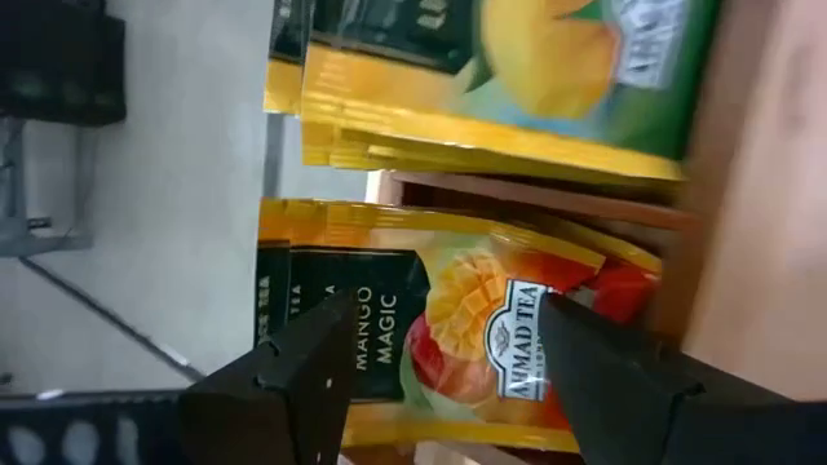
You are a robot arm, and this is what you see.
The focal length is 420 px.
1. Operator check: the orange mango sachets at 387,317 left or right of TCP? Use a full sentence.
The orange mango sachets at 387,317 lies to the gripper's left.
